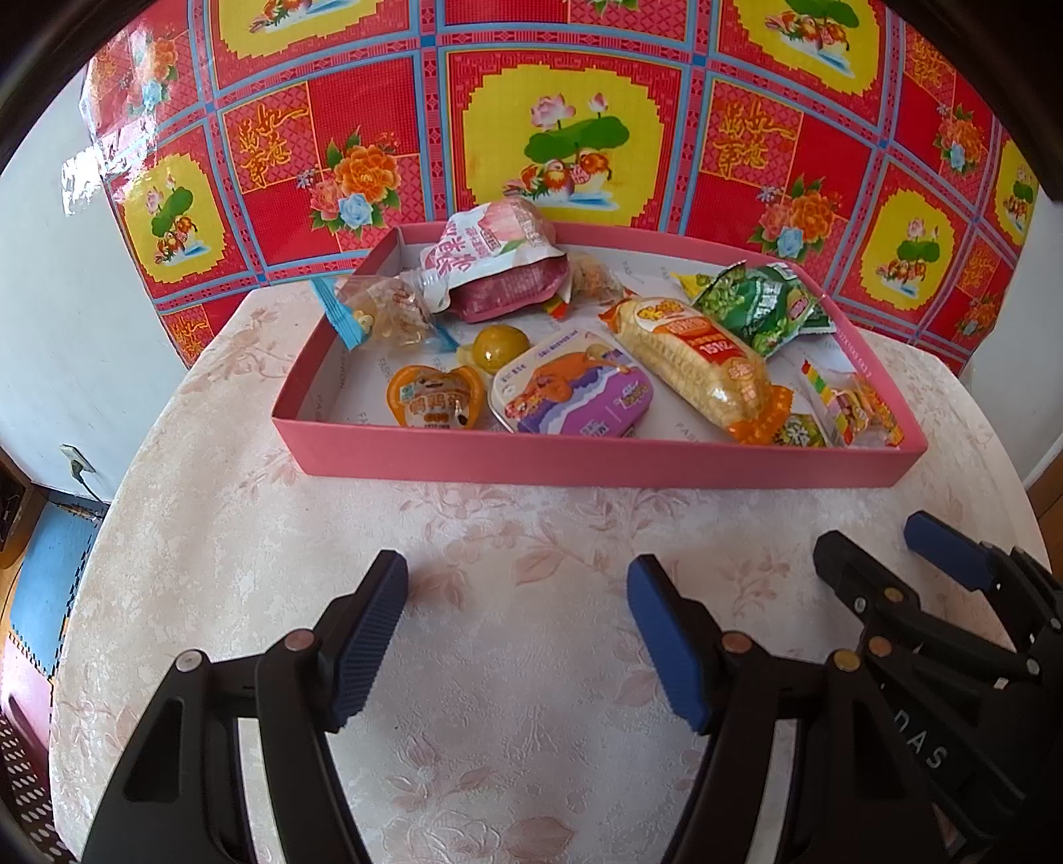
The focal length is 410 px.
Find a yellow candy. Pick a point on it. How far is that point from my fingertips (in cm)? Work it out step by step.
Where the fingertips would meet: pixel (513, 558), depth ≈ 13.1 cm
Yellow candy: pixel (499, 343), depth ≈ 16.3 cm
Forward = object depth − fingertip depth = 16.3 − 13.1 = 3.2 cm
Right of the fingertips ≈ -0.6 cm
Down from the fingertips ≈ -8.0 cm
Total distance = √(forward² + right² + down²) = √(3.2² + (-0.6)² + (-8.0)²) = 8.6 cm
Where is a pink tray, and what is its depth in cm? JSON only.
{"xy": [323, 448], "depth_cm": 12.8}
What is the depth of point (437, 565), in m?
0.12
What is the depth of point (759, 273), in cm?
20.0
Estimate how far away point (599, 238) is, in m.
0.23
